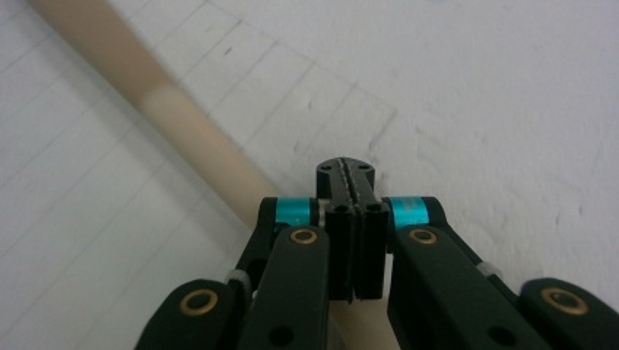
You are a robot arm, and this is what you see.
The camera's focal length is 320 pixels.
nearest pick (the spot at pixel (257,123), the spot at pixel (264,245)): the spot at pixel (264,245)
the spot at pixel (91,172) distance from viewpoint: 111 mm
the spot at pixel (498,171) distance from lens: 120 mm
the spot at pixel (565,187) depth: 119 mm
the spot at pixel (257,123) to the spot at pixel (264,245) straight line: 61 mm
